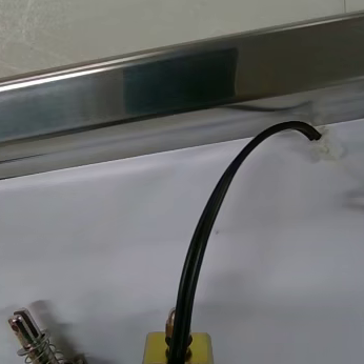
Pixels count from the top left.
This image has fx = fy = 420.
How distant is the surface at column 129, row 40 from the tray located at column 200, row 87? Tell me briefly.
Answer: Roughly 3.5 cm in a straight line.
Depth ordering question: the surface at column 295, row 307 in front of the surface at column 341, row 52 relative to the camera? Yes or no?
Answer: No
Tell me the distance between the surface at column 168, row 138 and the surface at column 334, row 2. Tell me briefly.
Answer: About 5.3 cm apart.
The surface at column 295, row 307 is how far from the surface at column 353, row 25? Tell me briefly.
Answer: They're about 7.8 cm apart.
Report the depth value at the tray located at column 200, row 87. Tell me briefly.
Answer: The camera is 7.8 cm from the tray located at column 200, row 87.
Work out how far the surface at column 341, row 52 is from the surface at column 22, row 222. Tell me briefly.
Answer: roughly 8.9 cm
What's the distance from my viewpoint to the surface at column 334, row 2? Tell me briefly.
Answer: It's roughly 10.1 cm from the lens.
